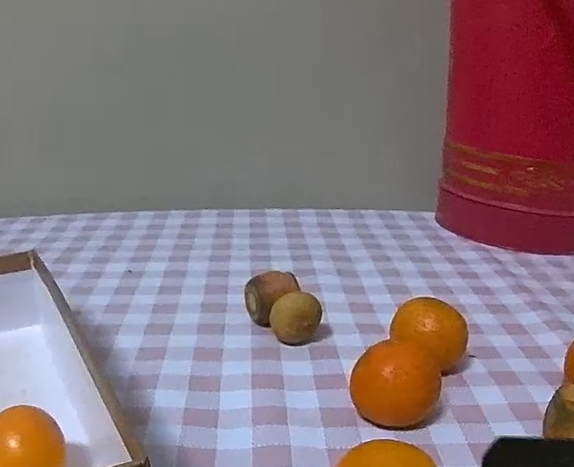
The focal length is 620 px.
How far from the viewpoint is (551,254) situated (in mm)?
480

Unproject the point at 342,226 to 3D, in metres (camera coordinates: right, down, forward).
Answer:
(0.047, -0.007, 0.531)

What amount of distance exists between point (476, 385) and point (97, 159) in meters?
0.447

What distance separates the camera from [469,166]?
19.79 inches

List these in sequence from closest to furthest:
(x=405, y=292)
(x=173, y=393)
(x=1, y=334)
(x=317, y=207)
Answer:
(x=173, y=393)
(x=1, y=334)
(x=405, y=292)
(x=317, y=207)

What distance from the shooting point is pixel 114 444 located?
0.175 meters

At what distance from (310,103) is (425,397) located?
1.333 feet

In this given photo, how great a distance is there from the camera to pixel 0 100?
0.574m

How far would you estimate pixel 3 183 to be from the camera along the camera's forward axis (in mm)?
596

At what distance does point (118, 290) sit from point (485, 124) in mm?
314

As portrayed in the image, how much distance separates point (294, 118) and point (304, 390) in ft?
1.225

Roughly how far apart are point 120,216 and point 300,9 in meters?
0.259

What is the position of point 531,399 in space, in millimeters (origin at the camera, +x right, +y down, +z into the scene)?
(115, 73, 266)

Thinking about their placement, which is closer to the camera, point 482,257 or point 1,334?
point 1,334

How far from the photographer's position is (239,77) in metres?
0.584

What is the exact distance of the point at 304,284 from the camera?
0.400 meters

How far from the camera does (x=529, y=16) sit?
0.437 m

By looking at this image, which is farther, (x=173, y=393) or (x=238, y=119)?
(x=238, y=119)

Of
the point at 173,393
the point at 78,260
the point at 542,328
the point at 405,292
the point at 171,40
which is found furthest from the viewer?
the point at 171,40

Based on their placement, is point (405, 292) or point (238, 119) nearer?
point (405, 292)

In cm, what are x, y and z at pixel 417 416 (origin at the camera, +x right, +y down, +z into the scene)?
(5.3, 7.2, 23.7)

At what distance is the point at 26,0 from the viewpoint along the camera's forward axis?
549mm

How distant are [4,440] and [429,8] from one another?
541mm
